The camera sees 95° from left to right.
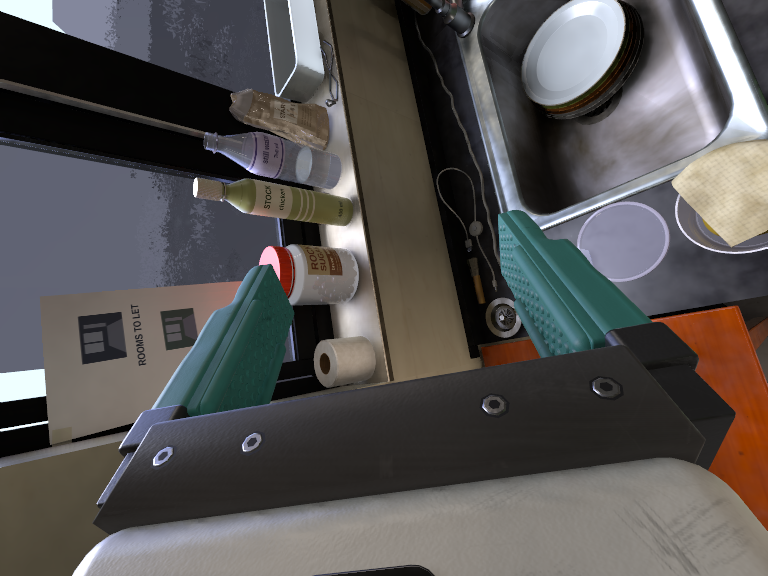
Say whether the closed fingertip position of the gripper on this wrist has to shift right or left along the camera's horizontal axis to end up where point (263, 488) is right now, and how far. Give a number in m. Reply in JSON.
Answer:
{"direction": "left", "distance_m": 0.021}

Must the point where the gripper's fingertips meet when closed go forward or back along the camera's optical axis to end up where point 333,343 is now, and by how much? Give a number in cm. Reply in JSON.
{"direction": "forward", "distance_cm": 43.6}

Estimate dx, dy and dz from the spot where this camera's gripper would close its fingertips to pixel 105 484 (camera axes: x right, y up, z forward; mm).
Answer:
(-277, -203, 197)

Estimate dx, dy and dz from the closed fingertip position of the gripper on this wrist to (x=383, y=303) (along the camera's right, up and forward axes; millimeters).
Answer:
(-2, -37, 486)

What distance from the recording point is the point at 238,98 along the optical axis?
0.700m

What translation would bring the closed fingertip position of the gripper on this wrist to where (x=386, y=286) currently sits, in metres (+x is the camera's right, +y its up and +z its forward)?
(0.003, -0.006, 0.501)

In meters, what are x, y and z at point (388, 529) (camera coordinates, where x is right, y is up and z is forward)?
(0.001, -0.032, 0.047)

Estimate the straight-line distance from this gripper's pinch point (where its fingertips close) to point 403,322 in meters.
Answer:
0.511

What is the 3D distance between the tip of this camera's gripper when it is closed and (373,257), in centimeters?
49.6

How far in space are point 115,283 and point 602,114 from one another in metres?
35.816

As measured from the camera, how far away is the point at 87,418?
18.12 inches

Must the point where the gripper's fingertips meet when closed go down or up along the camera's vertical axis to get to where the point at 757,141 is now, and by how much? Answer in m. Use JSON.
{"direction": "up", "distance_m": 0.165}

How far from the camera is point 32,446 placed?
16.73 inches

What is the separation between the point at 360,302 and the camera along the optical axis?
657mm

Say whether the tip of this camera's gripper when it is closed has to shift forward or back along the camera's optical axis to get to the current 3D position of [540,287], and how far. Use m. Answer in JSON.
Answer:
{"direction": "back", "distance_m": 0.054}

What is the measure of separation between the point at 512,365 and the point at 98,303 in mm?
623

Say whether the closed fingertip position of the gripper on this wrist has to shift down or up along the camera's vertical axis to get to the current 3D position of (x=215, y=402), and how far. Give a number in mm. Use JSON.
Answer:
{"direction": "down", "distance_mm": 39}

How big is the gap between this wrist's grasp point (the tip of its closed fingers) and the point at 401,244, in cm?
56.3

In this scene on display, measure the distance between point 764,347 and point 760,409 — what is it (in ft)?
2.562

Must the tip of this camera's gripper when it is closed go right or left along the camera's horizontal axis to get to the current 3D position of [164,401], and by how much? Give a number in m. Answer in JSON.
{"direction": "left", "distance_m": 0.059}
